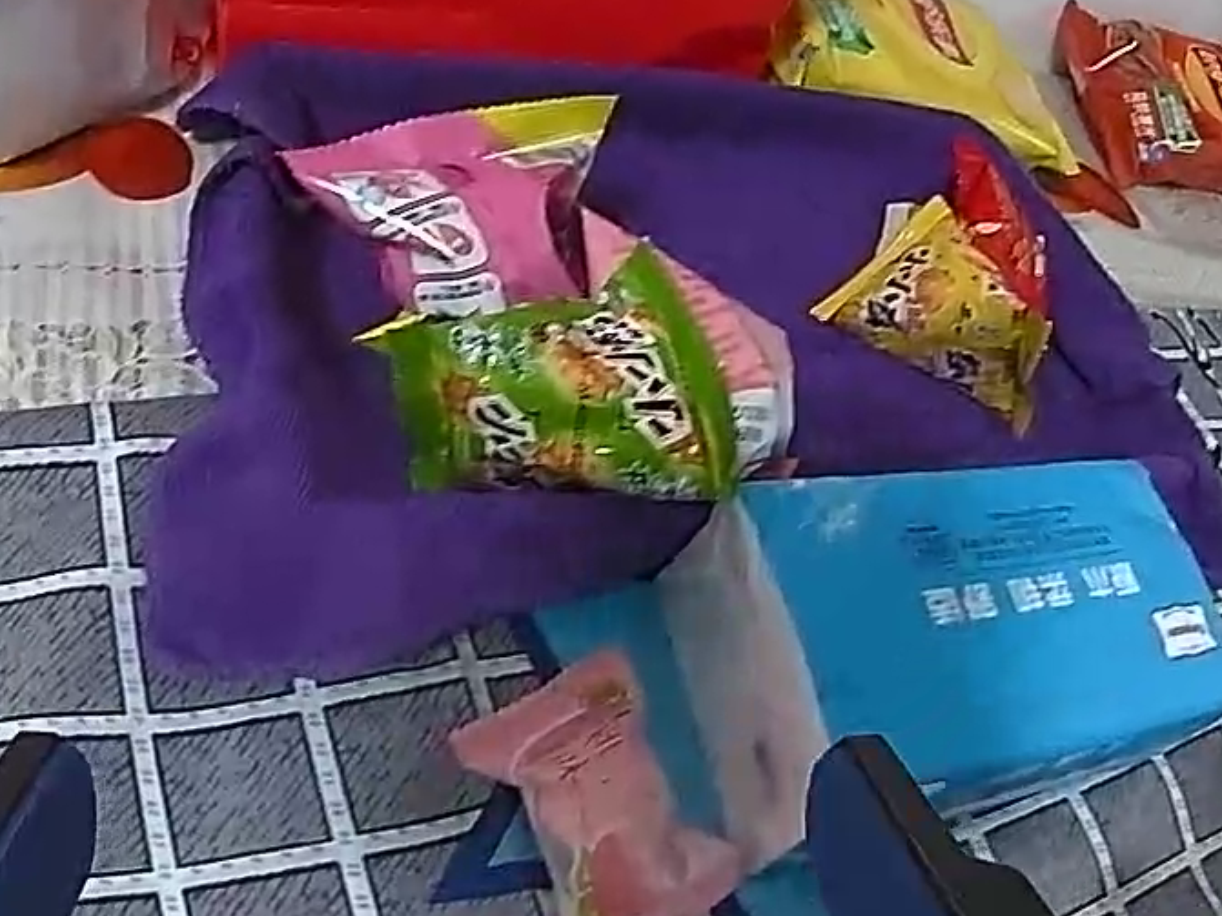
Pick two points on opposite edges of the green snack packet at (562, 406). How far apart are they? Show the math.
Physical size ≈ 7.9 cm
Edge pixels: (410, 453), (717, 360)
Apparent size = √((717 - 410)² + (453 - 360)²) = 321 px
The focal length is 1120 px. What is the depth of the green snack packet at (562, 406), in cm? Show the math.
Distance = focal length × physical size / apparent size = 1120 × 7.9 / 321 = 27.6 cm
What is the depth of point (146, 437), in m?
0.297
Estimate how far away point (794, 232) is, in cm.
42.2
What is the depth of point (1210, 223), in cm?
54.4
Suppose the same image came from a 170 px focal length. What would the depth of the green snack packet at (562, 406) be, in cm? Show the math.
Distance = focal length × physical size / apparent size = 170 × 7.9 / 321 = 4.2 cm
